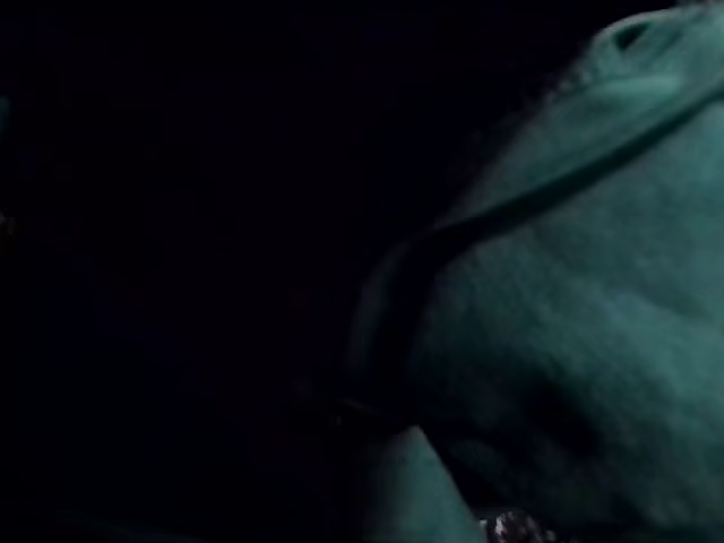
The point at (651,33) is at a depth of 6.2 centimeters.
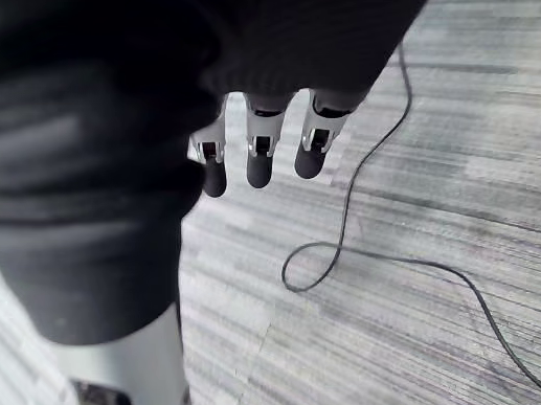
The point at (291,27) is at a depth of 6.8 centimeters.
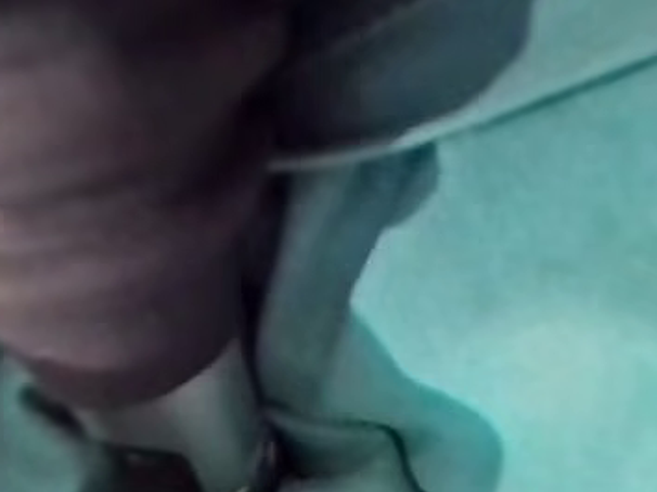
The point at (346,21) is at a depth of 7.1 centimeters.
